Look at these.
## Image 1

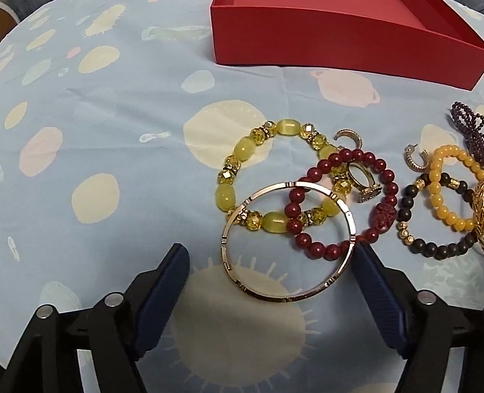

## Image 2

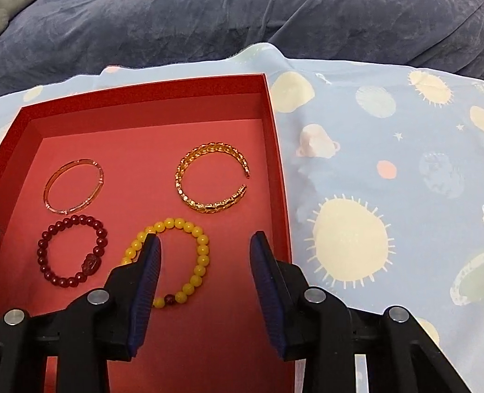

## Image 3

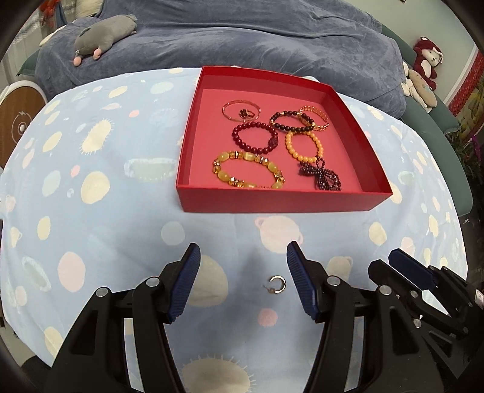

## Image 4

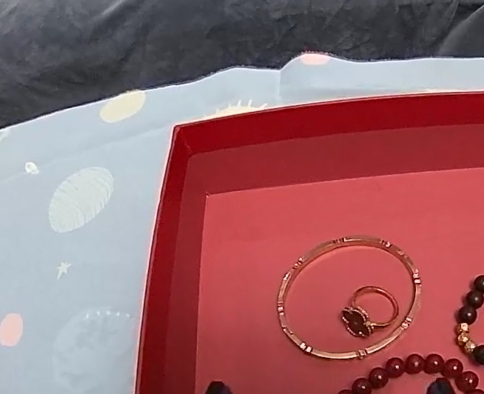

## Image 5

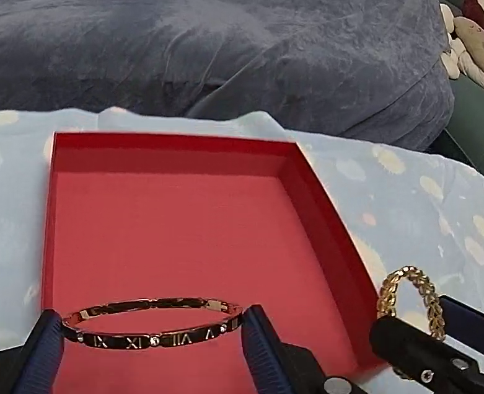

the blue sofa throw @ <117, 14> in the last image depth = 771 mm
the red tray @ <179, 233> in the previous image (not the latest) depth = 188 mm
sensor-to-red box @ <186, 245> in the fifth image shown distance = 317 mm
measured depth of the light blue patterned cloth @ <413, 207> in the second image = 202 mm
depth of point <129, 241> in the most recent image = 300 mm
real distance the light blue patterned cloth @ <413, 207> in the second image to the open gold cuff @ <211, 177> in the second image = 164 mm
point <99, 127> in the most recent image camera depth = 395 mm
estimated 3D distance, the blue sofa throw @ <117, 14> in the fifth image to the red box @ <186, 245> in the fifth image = 683 mm
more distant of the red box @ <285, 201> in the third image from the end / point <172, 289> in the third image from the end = the red box @ <285, 201> in the third image from the end
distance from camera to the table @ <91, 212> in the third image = 159 mm
